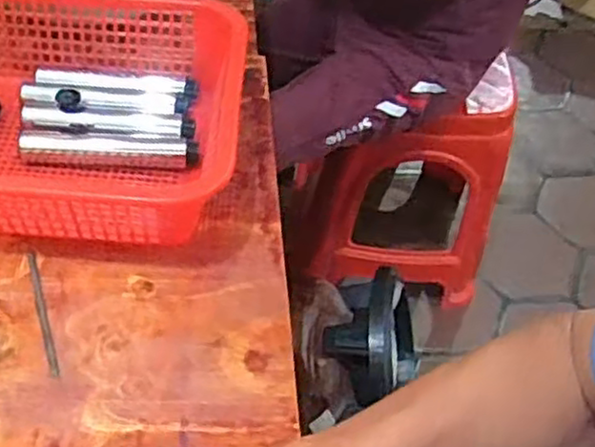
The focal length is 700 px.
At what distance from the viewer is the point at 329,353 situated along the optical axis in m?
0.835

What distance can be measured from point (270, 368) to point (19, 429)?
6.66 inches

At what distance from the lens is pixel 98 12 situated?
61.1cm

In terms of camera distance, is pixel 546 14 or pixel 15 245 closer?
pixel 15 245

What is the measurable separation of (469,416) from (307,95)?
0.593 meters

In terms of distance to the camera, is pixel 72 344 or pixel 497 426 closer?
pixel 497 426

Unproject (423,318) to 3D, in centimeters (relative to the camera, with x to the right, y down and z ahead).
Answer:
(22.9, 17.3, 131.6)

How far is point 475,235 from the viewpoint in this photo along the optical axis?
1.209 metres

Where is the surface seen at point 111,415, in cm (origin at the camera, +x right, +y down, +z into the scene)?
(-12.2, 12.5, 45.4)

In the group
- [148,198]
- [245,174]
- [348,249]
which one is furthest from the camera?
[348,249]

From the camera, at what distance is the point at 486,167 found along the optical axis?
3.692 feet

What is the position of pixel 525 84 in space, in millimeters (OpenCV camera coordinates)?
(533, -326, 1698)

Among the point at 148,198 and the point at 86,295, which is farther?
the point at 86,295

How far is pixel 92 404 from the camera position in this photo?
457mm

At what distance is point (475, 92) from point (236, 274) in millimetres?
640

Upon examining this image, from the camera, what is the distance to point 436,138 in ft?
3.525

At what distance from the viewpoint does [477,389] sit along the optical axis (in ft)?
1.382

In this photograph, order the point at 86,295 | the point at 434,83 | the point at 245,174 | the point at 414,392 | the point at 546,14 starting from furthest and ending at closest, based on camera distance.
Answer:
the point at 546,14, the point at 434,83, the point at 245,174, the point at 86,295, the point at 414,392

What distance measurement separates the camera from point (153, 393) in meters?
0.469

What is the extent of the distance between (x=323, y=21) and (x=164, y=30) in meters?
0.492

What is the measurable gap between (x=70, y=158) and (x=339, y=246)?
68.8cm

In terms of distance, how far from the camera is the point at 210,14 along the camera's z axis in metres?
0.614

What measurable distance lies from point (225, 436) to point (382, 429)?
117 mm
